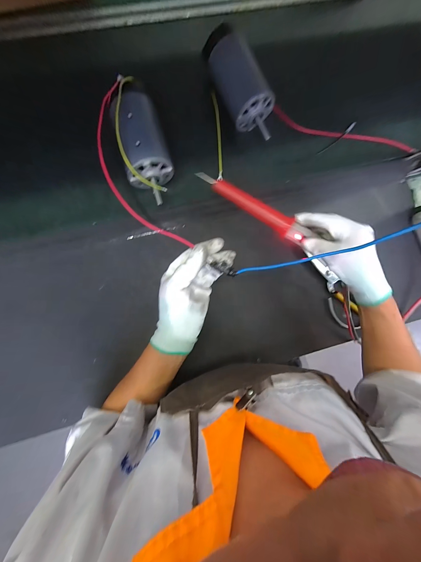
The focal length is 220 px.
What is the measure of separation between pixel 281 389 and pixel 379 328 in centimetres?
19.5

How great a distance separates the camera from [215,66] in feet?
1.38

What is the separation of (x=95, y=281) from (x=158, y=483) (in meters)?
0.34

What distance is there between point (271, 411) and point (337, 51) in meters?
0.77

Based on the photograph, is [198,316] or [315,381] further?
[198,316]

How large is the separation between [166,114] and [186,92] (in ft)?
0.21

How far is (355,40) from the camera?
1.663ft

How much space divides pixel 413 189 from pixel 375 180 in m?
0.09

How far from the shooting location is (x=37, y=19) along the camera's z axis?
1.447 ft

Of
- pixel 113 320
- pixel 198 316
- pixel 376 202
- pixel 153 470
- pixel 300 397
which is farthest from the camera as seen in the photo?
pixel 376 202

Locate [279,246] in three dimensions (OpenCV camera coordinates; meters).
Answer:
(0.139, -0.070, 0.445)

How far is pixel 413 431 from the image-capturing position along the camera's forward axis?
0.20 meters

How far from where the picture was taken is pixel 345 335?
44.3 cm

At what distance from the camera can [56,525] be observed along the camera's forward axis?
0.17 m

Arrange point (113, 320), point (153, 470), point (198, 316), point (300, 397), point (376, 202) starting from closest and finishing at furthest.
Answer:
point (153, 470), point (300, 397), point (198, 316), point (113, 320), point (376, 202)

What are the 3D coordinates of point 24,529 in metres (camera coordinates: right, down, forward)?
(-0.139, 0.186, 0.165)

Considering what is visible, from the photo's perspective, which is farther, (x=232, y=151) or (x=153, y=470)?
(x=232, y=151)

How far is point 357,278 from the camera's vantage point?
317 mm

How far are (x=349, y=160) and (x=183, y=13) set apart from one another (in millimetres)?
472

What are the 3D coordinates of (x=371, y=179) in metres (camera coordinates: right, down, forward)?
(0.349, -0.220, 0.479)

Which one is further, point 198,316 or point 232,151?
point 232,151

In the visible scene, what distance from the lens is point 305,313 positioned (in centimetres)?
44.7

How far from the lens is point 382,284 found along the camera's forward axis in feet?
1.05
